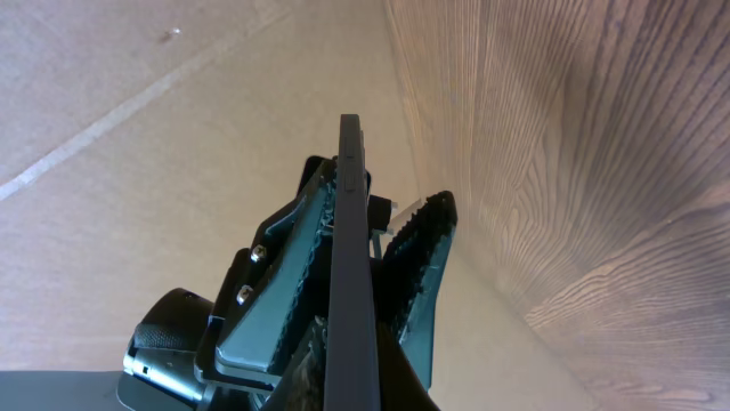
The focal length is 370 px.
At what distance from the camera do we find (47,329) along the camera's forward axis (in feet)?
1.71

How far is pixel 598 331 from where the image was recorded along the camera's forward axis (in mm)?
547

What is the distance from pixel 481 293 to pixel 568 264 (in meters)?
0.46

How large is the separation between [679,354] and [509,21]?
0.40m

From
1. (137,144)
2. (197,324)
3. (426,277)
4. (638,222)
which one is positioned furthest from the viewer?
(137,144)

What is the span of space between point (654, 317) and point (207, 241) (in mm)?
598

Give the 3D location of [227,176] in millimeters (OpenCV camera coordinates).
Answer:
(-188, -39, 518)

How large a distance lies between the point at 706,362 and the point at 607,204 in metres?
0.20

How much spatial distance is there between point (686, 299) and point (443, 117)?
1.081ft

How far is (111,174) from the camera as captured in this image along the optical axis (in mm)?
412

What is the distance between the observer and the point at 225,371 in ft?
0.47

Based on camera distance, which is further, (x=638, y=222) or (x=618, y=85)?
(x=638, y=222)

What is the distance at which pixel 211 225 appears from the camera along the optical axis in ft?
1.87

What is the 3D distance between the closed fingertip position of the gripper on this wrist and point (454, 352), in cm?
88.3

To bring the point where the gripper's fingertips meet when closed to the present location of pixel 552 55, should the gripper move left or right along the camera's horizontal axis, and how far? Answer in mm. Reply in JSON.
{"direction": "right", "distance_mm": 145}

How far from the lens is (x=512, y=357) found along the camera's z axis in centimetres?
85.1

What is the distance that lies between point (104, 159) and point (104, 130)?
0.119ft

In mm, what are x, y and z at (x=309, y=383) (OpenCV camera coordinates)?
(-9, 30, 62)

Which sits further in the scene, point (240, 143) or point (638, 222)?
point (240, 143)

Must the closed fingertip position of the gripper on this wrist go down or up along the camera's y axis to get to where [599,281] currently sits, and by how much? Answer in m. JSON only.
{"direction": "down", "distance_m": 0.059}

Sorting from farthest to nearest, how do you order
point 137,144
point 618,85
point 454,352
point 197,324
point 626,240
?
1. point 454,352
2. point 137,144
3. point 626,240
4. point 618,85
5. point 197,324

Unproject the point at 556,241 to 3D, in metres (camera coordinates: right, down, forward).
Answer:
(0.249, 0.048, 0.472)

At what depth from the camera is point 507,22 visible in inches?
11.62

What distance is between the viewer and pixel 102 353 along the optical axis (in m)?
0.63

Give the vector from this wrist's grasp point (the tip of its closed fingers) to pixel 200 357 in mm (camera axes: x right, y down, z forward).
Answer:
(-65, 27, 54)

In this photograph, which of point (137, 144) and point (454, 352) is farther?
point (454, 352)

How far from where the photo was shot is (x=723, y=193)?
23.5cm
